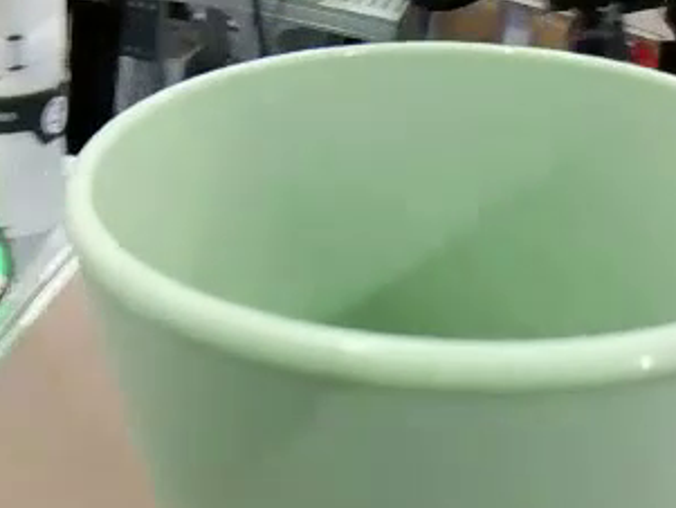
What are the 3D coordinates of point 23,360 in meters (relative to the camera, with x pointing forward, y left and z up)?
(0.448, 0.185, -0.061)

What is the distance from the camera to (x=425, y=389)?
5.2cm

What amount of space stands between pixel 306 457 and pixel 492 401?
0.051ft

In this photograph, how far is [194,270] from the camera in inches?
4.19

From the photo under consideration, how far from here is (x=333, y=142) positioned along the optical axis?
0.382 feet

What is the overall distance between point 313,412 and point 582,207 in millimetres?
72

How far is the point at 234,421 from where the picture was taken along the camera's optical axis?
0.06 metres

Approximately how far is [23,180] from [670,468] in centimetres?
75.3

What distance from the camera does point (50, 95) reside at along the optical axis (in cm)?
72.1

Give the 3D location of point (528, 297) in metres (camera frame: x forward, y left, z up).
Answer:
(0.124, -0.030, -0.007)

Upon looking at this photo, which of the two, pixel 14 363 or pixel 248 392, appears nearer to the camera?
pixel 248 392

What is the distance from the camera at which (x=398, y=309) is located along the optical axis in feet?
0.43

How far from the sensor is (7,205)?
73.2cm

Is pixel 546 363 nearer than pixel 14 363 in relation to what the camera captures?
Yes

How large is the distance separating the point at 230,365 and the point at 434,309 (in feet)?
0.25

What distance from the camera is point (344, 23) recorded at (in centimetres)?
164.5

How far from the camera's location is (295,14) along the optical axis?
1.67 metres

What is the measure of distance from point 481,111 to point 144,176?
0.05m

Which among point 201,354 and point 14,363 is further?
point 14,363

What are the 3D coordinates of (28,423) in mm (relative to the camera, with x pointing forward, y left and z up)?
(411, 169, -90)

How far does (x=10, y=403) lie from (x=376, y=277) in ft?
1.17
